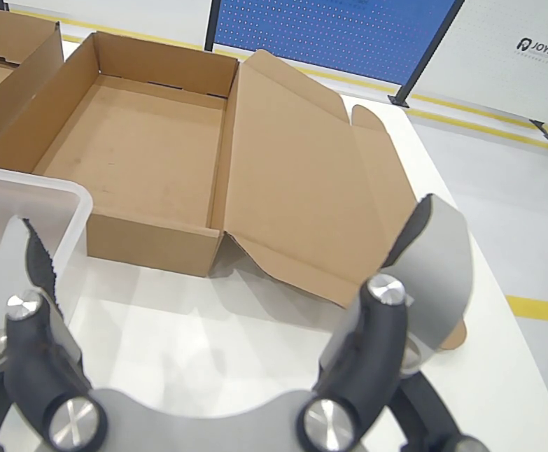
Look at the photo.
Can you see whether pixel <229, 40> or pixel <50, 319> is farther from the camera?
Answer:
pixel <229, 40>
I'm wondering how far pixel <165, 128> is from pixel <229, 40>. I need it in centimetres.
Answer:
214.1 centimetres
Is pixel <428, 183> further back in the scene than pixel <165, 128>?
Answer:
yes
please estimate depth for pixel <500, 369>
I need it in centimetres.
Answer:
35.1 centimetres
